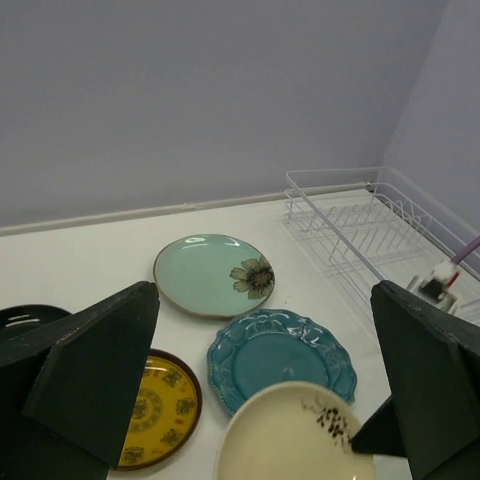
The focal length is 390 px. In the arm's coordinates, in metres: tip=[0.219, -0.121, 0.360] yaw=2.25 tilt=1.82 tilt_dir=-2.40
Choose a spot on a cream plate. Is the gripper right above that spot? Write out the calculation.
Cream plate: at (291, 432)
Where the gripper would land: below the image
Offset right in the image ≈ 0.068 m
Offset up in the image ≈ 0.075 m
Image right, in the arm's axes = (cos(yaw), sin(yaw)) = (cos(2.25), sin(2.25)) = (-0.628, 0.778)
Image up, in the arm's axes = (-sin(yaw), cos(yaw)) = (-0.778, -0.628)
Move = offset right · image right + offset up · image up = 0.068 · (-0.628, 0.778) + 0.075 · (-0.778, -0.628) = (-0.101, 0.006) m
Goal = tip + move = (0.219, -0.121) + (-0.101, 0.006) = (0.118, -0.115) m
Length of the move = √((-0.101)² + 0.006²) = 0.101 m
Lined up (within 0.02 m)? 0.101 ≥ 0.02, so no
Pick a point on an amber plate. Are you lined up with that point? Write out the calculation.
Amber plate: at (167, 410)
Where the gripper would land: below the image
Offset right in the image ≈ -0.055 m
Offset up in the image ≈ 0.146 m
Image right, in the arm's axes = (cos(yaw), sin(yaw)) = (cos(2.25), sin(2.25)) = (-0.628, 0.778)
Image up, in the arm's axes = (-sin(yaw), cos(yaw)) = (-0.778, -0.628)
Move = offset right · image right + offset up · image up = -0.055 · (-0.628, 0.778) + 0.146 · (-0.778, -0.628) = (-0.079, -0.134) m
Goal = tip + move = (0.219, -0.121) + (-0.079, -0.134) = (0.140, -0.255) m
Length of the move = √((-0.079)² + (-0.134)²) = 0.156 m
Lined up (within 0.02 m)? 0.156 ≥ 0.02, so no
